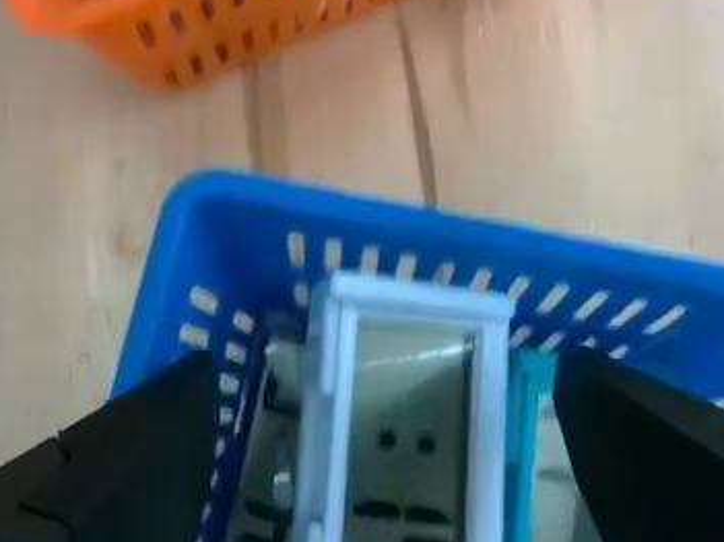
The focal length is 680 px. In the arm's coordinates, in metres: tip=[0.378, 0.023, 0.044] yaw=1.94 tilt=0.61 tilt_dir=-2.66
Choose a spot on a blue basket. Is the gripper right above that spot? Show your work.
Blue basket: pixel (219, 233)
Spot straight below the gripper: (404, 388)
Offset right in the picture ≈ -0.034 m
Offset up in the picture ≈ 0.028 m
Picture right, in the arm's axes = (cos(yaw), sin(yaw)) = (cos(1.94), sin(1.94)) = (-0.361, 0.933)
Picture up, in the arm's axes = (-sin(yaw), cos(yaw)) = (-0.933, -0.361)
Move = offset right * picture right + offset up * picture up = -0.034 * (-0.361, 0.933) + 0.028 * (-0.933, -0.361) = (-0.014, -0.042) m
Target = tip + move = (0.378, 0.023) + (-0.014, -0.042) = (0.364, -0.019) m
Distance to move = sqrt((-0.014)^2 + (-0.042)^2) = 0.044 m
Lined up (within 0.02 m)? 0.044 >= 0.02, so no
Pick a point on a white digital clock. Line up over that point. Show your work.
White digital clock: pixel (395, 483)
Spot straight below the gripper: (404, 388)
Offset right in the picture ≈ -0.002 m
Offset up in the picture ≈ -0.016 m
Picture right, in the arm's axes = (cos(yaw), sin(yaw)) = (cos(1.94), sin(1.94)) = (-0.361, 0.933)
Picture up, in the arm's axes = (-sin(yaw), cos(yaw)) = (-0.933, -0.361)
Move = offset right * picture right + offset up * picture up = -0.002 * (-0.361, 0.933) + (-0.016) * (-0.933, -0.361) = (0.016, 0.004) m
Target = tip + move = (0.378, 0.023) + (0.016, 0.004) = (0.394, 0.027) m
Distance to move = sqrt(0.016^2 + 0.004^2) = 0.016 m
Lined up already (within 0.02 m)? 0.016 < 0.02, so yes
